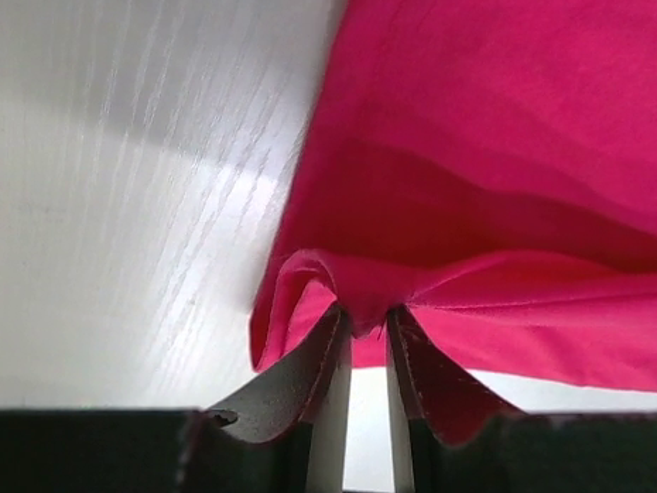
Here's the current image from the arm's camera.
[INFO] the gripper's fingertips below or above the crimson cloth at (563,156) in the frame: Below.
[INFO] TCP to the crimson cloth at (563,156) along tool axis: 4 cm.
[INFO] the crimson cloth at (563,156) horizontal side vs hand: Right.
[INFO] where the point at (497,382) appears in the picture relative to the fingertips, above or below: Below.
